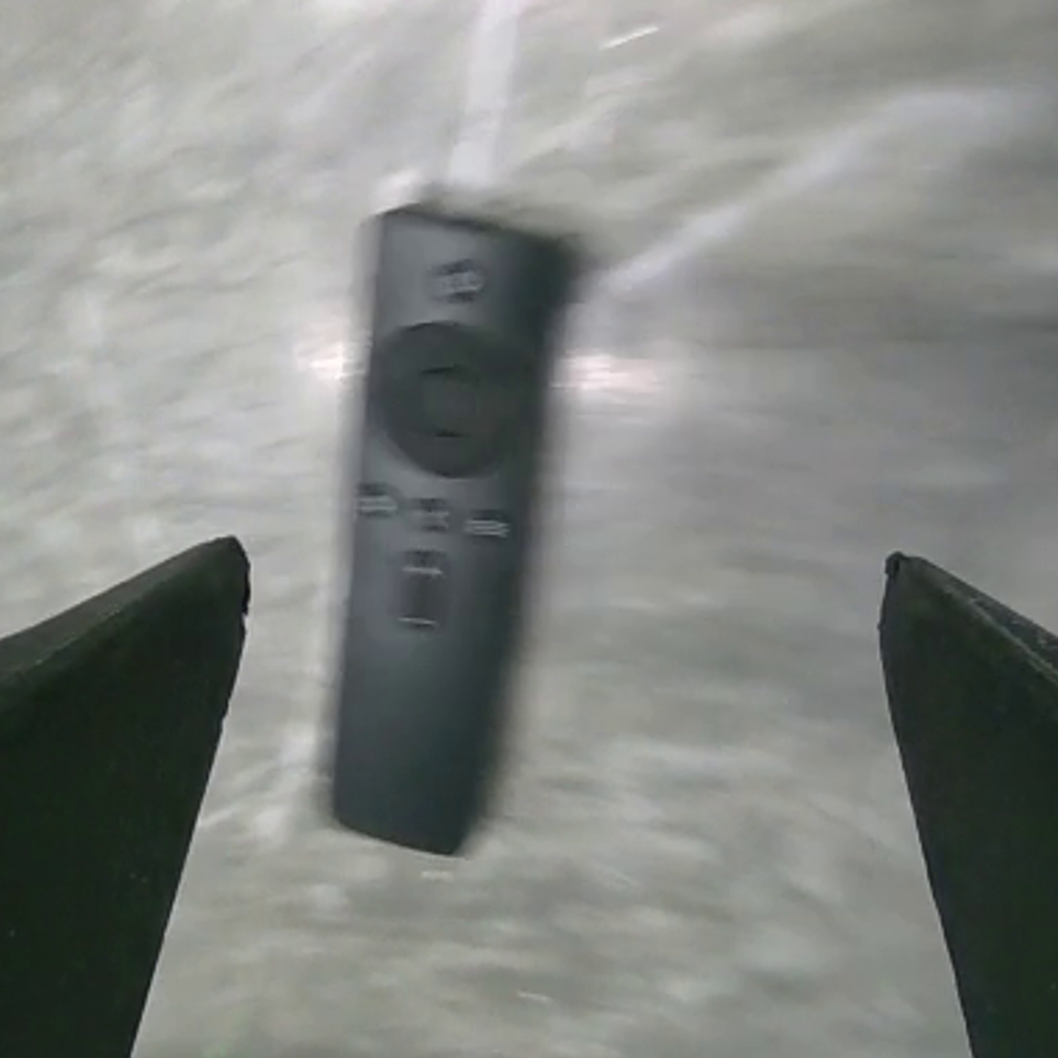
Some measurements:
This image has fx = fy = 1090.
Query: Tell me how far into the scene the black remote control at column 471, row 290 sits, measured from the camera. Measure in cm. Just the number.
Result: 20.7
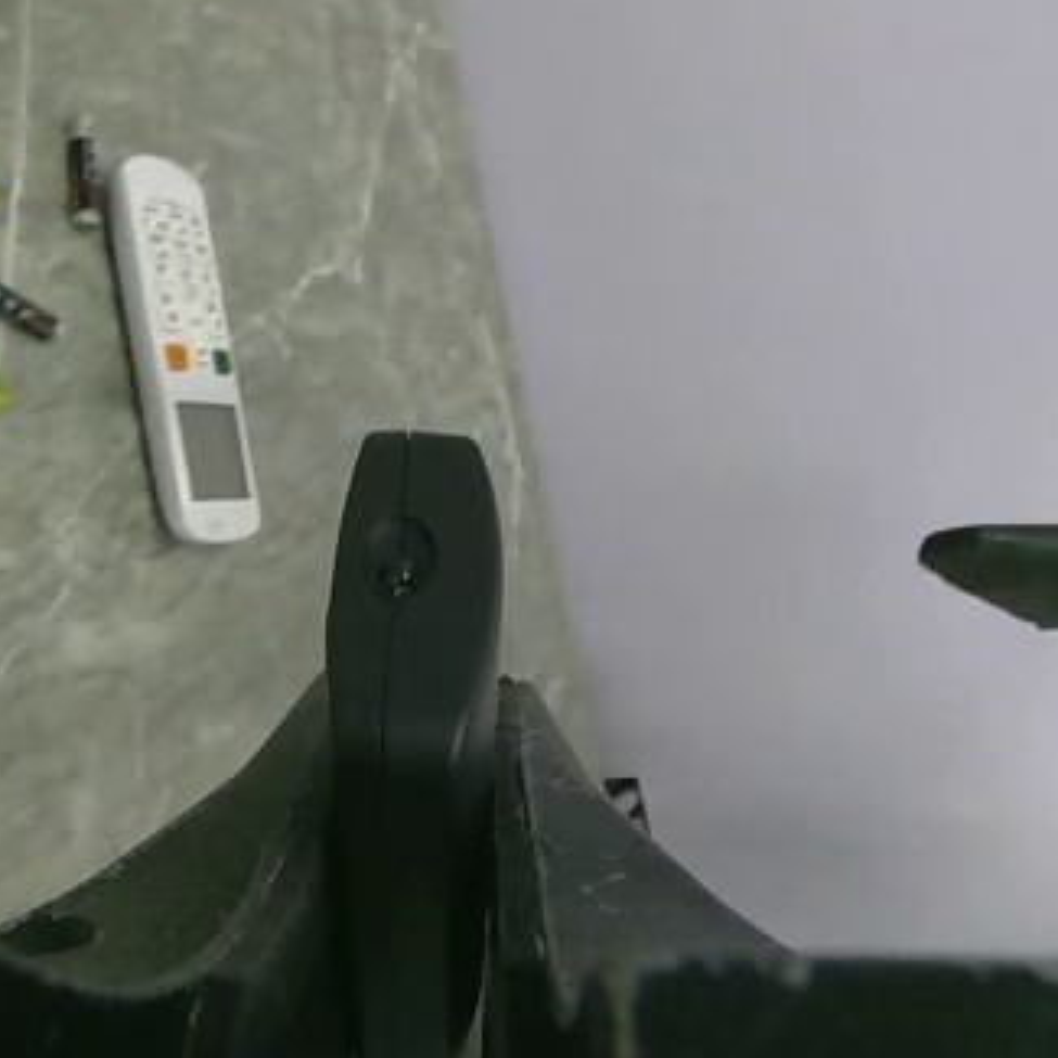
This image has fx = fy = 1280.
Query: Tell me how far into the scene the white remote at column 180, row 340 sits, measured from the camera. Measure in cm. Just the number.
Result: 46.3
